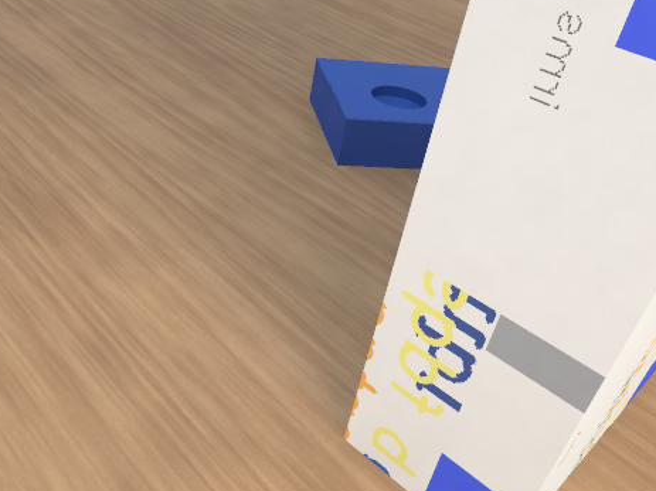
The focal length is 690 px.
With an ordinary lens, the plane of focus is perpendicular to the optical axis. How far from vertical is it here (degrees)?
33
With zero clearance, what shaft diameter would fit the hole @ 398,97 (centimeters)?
2
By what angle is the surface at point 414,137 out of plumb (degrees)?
0
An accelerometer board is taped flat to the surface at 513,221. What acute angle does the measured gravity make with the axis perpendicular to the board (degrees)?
90
